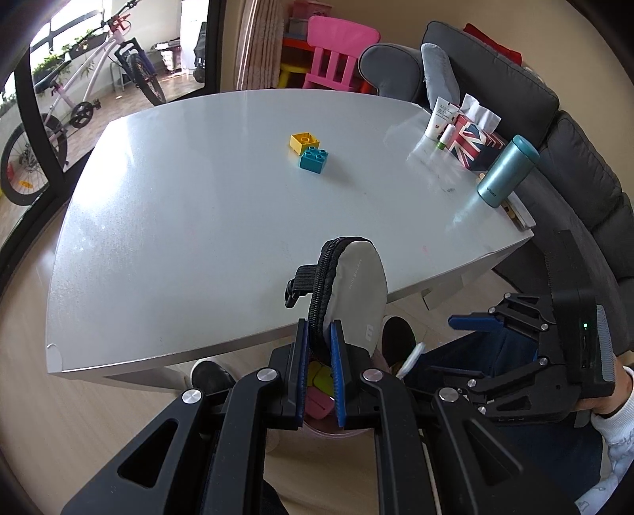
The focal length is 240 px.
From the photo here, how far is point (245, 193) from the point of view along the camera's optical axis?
0.28m

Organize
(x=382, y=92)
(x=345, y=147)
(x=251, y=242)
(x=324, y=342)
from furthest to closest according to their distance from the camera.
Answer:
(x=382, y=92), (x=345, y=147), (x=251, y=242), (x=324, y=342)

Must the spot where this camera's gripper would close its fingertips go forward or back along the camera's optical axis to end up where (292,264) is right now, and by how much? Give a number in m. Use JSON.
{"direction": "forward", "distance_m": 0.116}

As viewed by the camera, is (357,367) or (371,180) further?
(371,180)

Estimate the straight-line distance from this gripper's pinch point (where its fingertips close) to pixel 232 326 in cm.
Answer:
10.8

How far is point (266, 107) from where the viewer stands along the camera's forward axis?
16.03 inches

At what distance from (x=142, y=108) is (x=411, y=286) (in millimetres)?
1964

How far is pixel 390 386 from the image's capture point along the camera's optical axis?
67 millimetres

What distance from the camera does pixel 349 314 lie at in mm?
139

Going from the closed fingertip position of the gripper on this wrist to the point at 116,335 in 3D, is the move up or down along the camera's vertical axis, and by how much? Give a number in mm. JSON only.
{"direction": "down", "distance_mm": 30}

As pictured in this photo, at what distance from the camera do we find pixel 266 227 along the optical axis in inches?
10.32

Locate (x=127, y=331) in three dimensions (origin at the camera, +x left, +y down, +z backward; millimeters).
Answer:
(185, 60, -174)

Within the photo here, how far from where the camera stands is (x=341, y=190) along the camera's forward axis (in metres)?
0.32

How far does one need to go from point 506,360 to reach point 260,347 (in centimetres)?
57.5

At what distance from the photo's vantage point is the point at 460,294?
0.84 meters

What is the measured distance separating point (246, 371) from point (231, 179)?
1.624ft

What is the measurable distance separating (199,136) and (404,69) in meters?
0.70

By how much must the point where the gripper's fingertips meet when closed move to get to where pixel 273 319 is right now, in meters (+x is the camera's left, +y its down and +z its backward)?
(0.042, 0.011, -0.084)

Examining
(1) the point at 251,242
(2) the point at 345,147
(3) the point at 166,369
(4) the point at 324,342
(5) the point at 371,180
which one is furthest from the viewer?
(3) the point at 166,369

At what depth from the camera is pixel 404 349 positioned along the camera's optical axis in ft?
2.08

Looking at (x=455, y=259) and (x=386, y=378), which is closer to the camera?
(x=386, y=378)

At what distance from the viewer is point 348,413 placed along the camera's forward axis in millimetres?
61

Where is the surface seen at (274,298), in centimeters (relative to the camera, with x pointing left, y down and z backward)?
(4.3, 2.8, -22.5)

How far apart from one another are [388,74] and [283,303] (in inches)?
33.16

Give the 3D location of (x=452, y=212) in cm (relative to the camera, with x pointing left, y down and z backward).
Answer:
(-21.9, -9.2, -35.2)

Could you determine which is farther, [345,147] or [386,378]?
[345,147]

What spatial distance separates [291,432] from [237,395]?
0.60 meters
